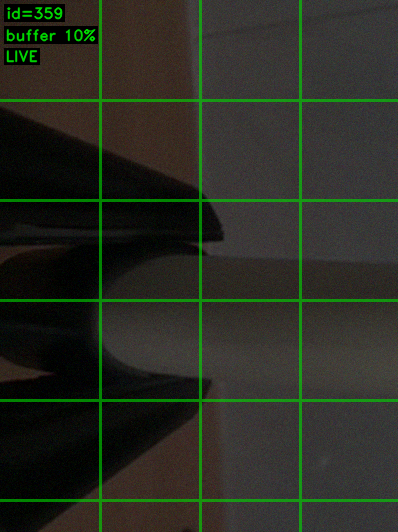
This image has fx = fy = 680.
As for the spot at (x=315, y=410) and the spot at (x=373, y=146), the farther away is the spot at (x=315, y=410).
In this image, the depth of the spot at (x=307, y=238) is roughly 66.7 cm.
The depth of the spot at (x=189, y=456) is 71.2 cm.
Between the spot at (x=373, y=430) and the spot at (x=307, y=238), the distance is 20.5 cm.
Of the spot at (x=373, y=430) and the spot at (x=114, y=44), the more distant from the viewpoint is the spot at (x=373, y=430).
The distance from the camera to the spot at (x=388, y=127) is 60.0 cm.
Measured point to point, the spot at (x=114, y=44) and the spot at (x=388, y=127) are 25.0 cm apart.
